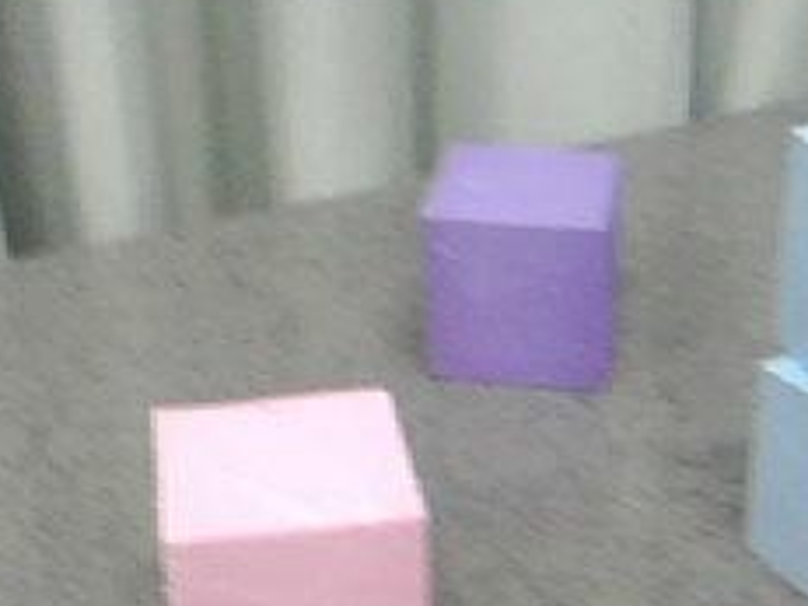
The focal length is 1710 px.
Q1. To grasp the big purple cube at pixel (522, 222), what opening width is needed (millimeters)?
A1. 61

